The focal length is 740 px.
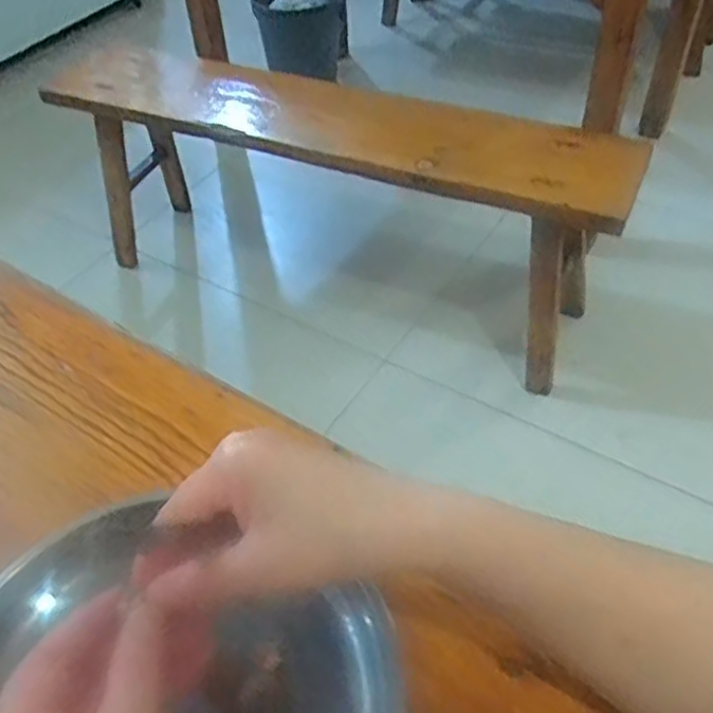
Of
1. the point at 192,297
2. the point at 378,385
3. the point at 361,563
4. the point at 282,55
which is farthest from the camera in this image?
the point at 282,55

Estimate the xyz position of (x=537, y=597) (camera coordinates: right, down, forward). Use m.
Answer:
(0.079, 0.104, 0.319)

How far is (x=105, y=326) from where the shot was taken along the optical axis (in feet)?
1.904

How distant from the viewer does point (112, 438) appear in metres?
0.515

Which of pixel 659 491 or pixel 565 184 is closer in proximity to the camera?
pixel 565 184

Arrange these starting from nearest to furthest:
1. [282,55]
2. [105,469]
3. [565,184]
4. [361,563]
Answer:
1. [361,563]
2. [105,469]
3. [565,184]
4. [282,55]

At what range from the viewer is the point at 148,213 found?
1.868 meters

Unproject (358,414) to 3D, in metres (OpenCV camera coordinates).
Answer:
(0.003, 0.118, 1.501)

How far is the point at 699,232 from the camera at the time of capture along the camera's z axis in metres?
1.818

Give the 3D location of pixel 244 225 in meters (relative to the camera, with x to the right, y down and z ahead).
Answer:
(-0.280, -0.328, 1.846)

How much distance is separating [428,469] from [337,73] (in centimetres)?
149.2

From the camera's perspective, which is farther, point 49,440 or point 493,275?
point 493,275

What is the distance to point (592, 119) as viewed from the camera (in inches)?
69.02

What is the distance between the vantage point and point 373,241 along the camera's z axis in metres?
1.830

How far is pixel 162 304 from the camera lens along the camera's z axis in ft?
5.763

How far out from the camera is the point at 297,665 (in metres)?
0.389

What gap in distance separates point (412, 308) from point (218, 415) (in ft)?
3.989

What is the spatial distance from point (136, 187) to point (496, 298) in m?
0.944

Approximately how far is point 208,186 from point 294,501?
5.660ft

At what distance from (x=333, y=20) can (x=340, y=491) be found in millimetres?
2207

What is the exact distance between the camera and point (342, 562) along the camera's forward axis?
1.015 ft

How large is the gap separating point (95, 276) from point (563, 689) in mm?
1652
